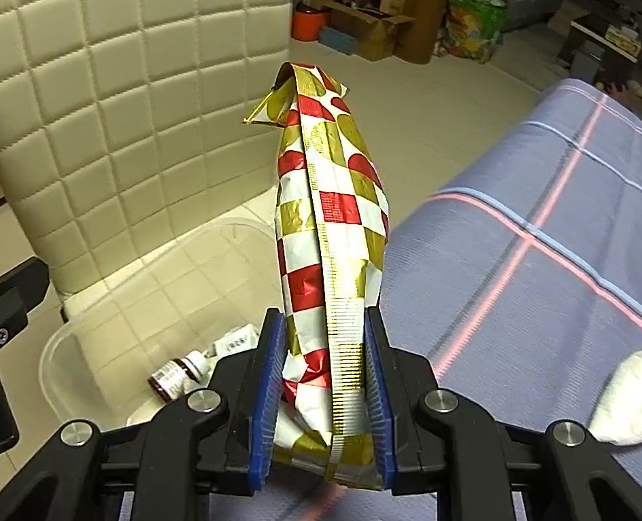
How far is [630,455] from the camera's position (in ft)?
0.517

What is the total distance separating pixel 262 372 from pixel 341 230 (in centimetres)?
5.2

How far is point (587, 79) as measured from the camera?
2.435 meters

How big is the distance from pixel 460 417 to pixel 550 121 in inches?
15.20

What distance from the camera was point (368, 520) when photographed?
0.139m

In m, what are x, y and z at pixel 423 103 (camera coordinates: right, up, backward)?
(0.483, 0.731, -1.832)

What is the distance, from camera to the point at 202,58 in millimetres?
422

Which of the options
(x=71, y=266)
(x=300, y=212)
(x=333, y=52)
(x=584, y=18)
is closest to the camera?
(x=300, y=212)

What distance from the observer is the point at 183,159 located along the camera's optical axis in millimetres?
508

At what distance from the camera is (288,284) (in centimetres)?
12.4

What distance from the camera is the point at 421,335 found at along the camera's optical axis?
0.639 ft

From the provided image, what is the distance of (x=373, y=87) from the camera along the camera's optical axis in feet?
6.105

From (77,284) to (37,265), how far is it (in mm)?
440

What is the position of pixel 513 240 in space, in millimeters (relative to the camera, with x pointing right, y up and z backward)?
(120, 11, -242)

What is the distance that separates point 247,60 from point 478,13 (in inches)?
88.36

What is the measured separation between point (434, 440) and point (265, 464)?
3.3 cm

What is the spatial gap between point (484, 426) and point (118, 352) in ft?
1.260

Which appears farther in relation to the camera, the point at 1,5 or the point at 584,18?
the point at 584,18

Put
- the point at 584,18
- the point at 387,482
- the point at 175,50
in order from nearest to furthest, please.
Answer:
the point at 387,482 → the point at 175,50 → the point at 584,18

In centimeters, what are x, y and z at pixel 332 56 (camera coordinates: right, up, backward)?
(6.2, 107.3, -202.4)

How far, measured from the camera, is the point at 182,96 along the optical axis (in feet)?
1.446

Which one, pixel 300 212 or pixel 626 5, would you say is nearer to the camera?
pixel 300 212

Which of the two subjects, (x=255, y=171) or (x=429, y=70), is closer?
(x=255, y=171)
